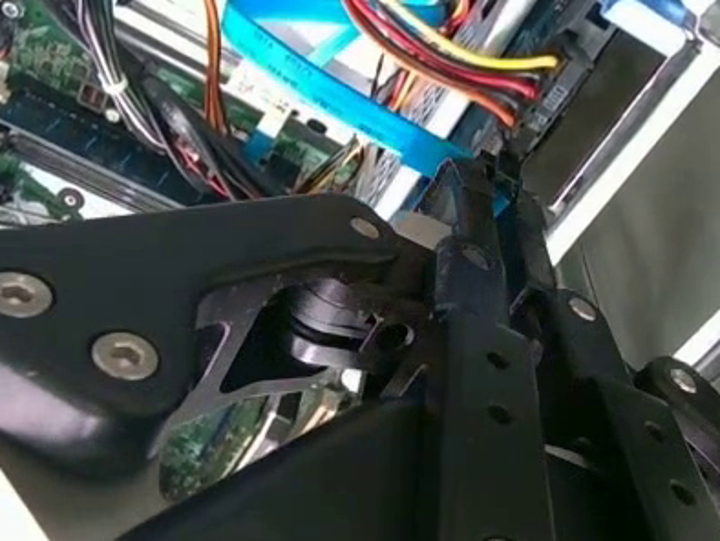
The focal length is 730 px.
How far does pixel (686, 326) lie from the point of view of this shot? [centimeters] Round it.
Roughly 21 centimeters

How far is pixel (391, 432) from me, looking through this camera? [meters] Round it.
Roughly 0.08 meters

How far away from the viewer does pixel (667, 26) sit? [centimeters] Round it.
Roughly 13 centimeters

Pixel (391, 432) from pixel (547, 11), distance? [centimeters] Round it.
Roughly 11 centimeters

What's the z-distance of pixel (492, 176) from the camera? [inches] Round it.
Roughly 6 inches

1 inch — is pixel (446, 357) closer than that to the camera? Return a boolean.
False

